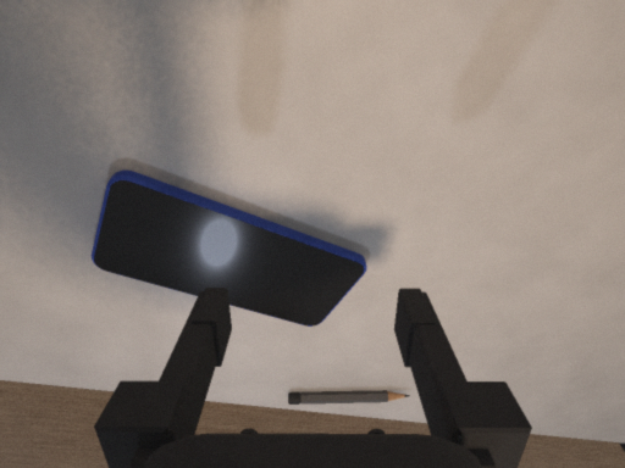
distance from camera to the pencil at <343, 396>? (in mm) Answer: 365 millimetres
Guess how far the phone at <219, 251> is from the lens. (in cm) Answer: 23.3 centimetres
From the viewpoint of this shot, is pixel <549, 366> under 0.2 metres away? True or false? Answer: false
